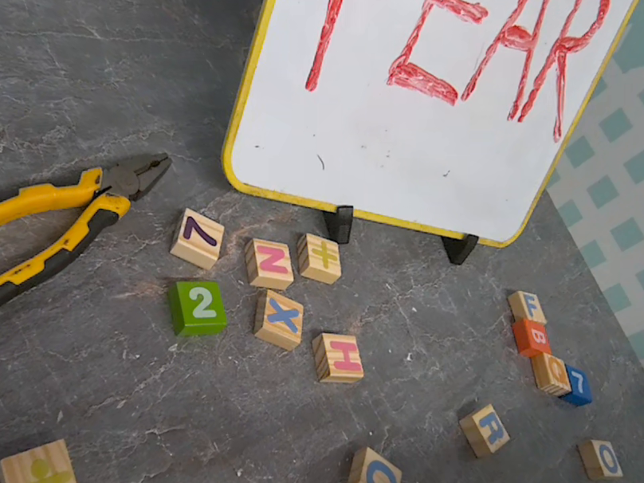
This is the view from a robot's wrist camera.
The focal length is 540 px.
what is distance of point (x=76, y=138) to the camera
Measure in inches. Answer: 13.7 inches
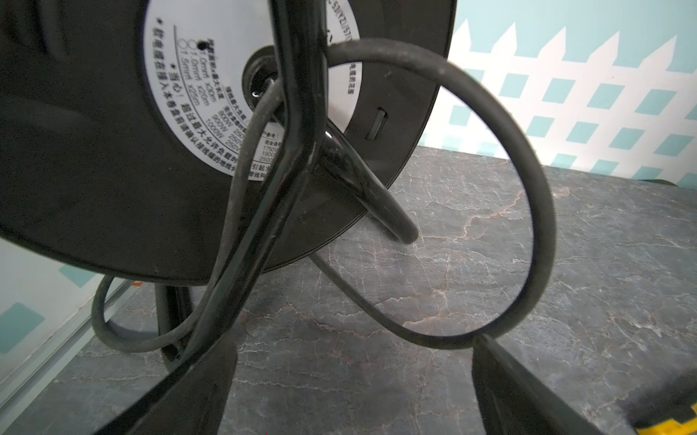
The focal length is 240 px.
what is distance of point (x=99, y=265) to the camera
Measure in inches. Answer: 4.3 inches
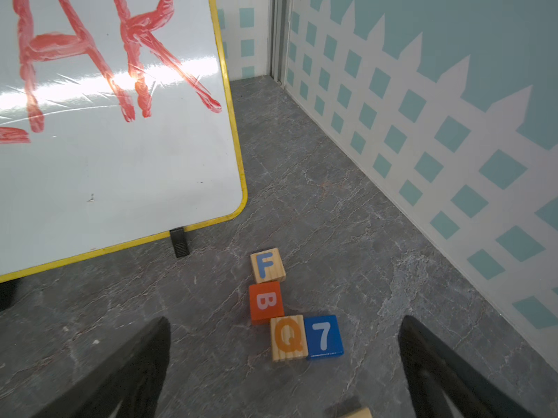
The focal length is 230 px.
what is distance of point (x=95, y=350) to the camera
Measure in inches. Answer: 7.9 inches
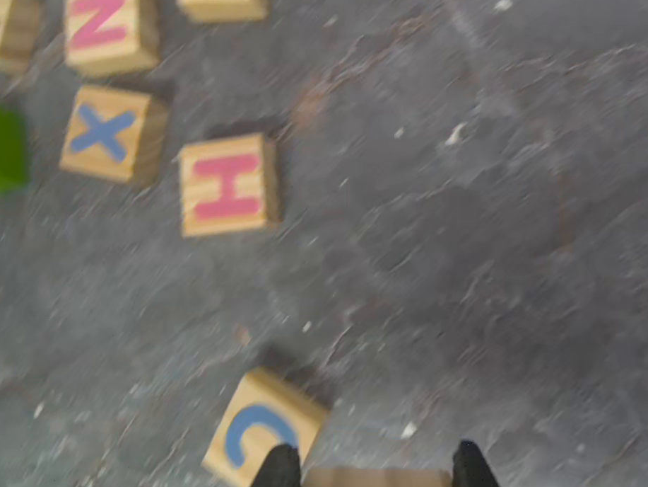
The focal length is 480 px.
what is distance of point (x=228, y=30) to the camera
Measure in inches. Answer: 7.5 inches
